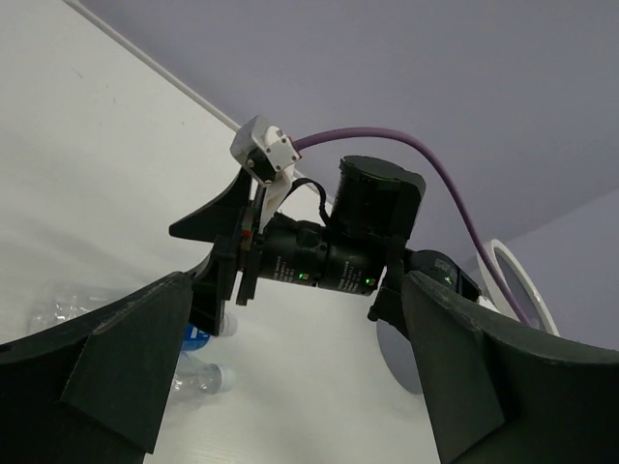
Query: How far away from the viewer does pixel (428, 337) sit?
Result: 11.9cm.
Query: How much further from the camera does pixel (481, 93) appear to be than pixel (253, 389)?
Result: 25.8cm.
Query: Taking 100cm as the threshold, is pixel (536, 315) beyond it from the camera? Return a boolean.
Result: False
